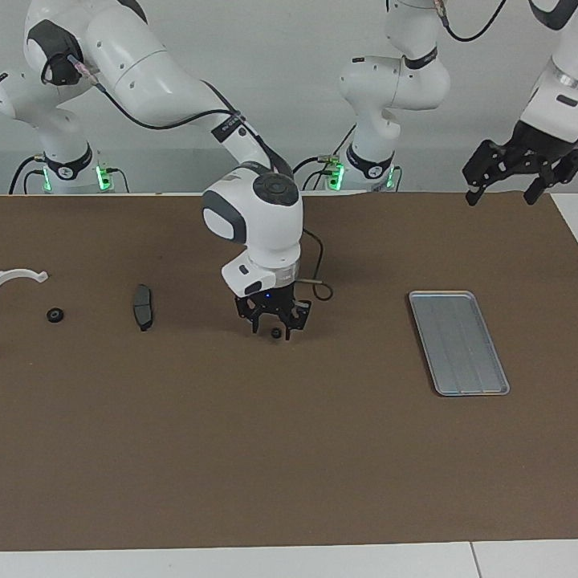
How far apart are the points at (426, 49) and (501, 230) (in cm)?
45.9
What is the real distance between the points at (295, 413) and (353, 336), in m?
0.21
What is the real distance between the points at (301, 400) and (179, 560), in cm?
34.1
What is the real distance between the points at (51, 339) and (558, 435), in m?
0.97
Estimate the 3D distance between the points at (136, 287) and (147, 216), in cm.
22.2
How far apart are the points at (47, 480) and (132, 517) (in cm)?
15.8
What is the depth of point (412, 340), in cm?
100.1
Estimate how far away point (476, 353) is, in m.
0.99
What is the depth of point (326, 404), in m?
0.92
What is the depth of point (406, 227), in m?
1.18
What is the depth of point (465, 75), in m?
1.70
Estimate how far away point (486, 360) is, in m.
0.98
